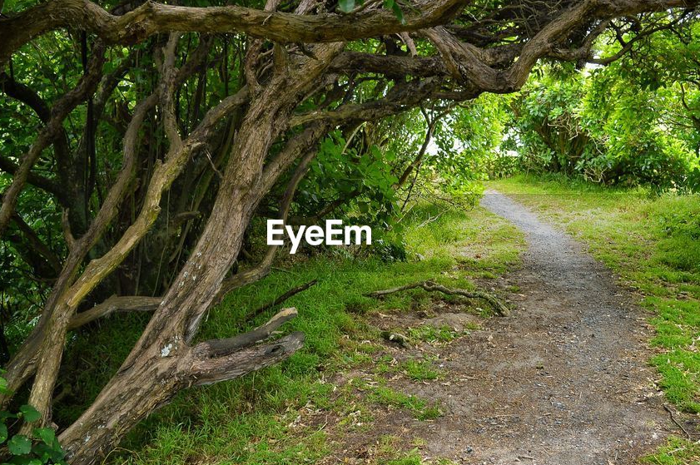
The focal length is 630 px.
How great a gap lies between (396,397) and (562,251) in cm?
528

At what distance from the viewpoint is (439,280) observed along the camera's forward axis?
731 centimetres

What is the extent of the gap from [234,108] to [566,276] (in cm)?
475

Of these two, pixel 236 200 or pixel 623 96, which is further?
pixel 623 96

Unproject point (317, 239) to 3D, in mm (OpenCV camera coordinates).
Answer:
(-393, 84, 7919)

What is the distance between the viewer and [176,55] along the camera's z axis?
5.98 metres

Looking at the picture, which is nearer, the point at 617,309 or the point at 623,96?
the point at 617,309

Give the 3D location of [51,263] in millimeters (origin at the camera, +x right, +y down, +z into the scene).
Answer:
(-2609, 271, 5755)

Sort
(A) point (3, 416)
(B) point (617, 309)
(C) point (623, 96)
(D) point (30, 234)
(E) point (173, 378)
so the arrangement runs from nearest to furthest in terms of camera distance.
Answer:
(A) point (3, 416) → (E) point (173, 378) → (D) point (30, 234) → (B) point (617, 309) → (C) point (623, 96)

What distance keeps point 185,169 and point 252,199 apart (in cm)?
147

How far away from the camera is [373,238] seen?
323 inches

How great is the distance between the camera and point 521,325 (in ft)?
20.5

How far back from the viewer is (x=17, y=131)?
5.46m

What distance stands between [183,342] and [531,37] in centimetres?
460

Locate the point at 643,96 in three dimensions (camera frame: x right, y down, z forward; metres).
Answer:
(4.44, -2.05, 9.15)

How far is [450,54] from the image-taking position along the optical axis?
17.6ft

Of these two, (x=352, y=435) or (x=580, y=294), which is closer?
(x=352, y=435)

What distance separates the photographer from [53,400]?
4.95 m

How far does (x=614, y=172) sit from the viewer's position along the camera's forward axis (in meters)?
15.5

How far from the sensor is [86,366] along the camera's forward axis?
5.62m

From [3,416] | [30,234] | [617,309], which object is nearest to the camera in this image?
[3,416]

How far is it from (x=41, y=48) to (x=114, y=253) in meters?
2.61

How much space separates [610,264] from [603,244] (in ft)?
4.62
